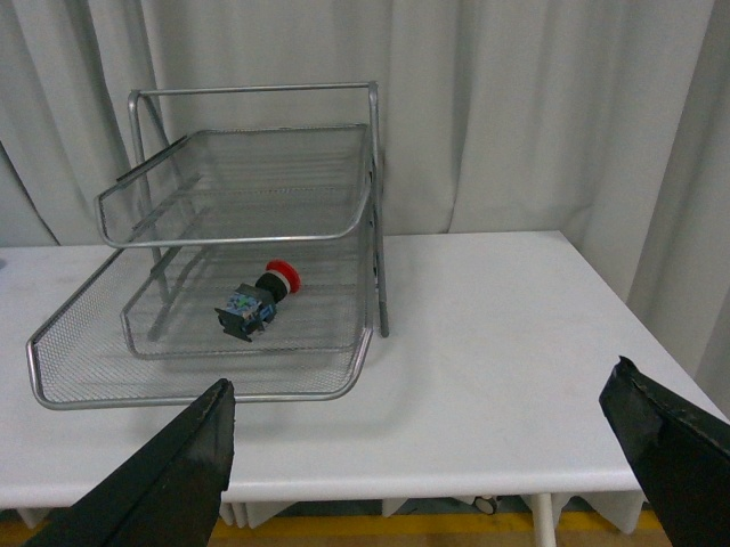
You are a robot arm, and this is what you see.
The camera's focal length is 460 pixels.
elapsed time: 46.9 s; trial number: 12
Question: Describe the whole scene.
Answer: A silver wire-mesh rack with tiered trays stands on the left side of a white table, holding a small device with a round red top. Pale curtains hang behind the table, and two dark gripper fingers reach in from the lower corners.

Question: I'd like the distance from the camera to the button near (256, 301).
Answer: 41.6cm from the camera.

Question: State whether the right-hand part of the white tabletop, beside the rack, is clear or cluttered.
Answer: The right-hand part of the tabletop is clear.

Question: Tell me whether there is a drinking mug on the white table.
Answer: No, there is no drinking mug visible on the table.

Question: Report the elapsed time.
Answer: The elapsed time is 46.9 s.

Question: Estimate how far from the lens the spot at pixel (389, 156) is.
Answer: It's 68.0cm away.

